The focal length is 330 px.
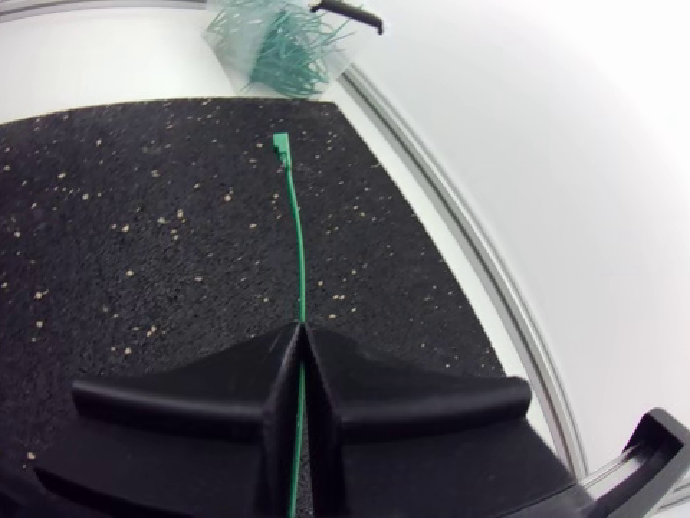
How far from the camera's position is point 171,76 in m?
0.336

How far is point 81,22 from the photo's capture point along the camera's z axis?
289 millimetres

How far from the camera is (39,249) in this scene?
0.538 feet

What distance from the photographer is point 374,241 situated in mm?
367

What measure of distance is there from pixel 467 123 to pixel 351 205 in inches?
10.54

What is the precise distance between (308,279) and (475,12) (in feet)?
1.611

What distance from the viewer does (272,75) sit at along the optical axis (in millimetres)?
378

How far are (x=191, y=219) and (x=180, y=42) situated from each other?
0.357 meters

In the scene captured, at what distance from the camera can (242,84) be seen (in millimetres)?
369

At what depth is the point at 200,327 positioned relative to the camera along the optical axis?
0.218m

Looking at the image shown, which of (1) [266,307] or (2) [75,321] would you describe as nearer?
(2) [75,321]

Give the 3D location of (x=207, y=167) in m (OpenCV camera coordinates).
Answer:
(-0.132, -0.089, 0.288)

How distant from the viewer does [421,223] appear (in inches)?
17.20

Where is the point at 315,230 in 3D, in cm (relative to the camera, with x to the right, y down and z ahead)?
(-2.9, -2.8, 32.5)

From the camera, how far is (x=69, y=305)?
0.166 metres

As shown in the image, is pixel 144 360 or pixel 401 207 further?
pixel 401 207

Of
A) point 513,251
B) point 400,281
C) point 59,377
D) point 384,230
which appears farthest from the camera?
point 513,251

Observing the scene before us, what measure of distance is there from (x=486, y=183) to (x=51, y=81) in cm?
63.9

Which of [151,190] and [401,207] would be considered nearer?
[151,190]

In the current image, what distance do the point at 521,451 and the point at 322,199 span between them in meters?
0.335

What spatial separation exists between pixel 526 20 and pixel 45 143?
2.066ft

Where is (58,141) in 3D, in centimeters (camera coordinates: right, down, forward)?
(-26.5, -10.8, 20.2)

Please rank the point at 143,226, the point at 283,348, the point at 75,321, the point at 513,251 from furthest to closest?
1. the point at 513,251
2. the point at 143,226
3. the point at 75,321
4. the point at 283,348
